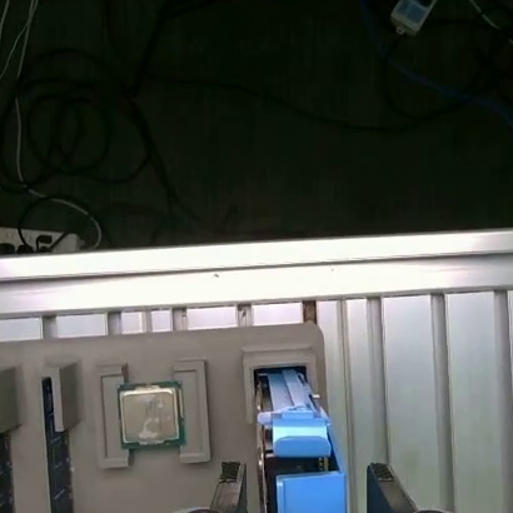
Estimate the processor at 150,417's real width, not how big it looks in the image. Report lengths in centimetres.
3.6
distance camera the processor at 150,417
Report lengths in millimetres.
284
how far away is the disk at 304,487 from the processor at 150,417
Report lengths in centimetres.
16.1
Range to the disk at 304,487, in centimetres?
14.6
